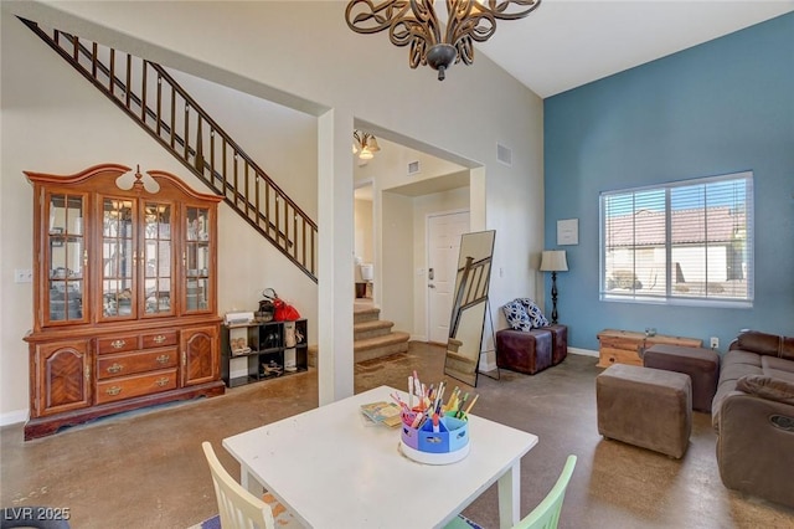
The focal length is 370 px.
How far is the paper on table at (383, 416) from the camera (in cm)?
161.1
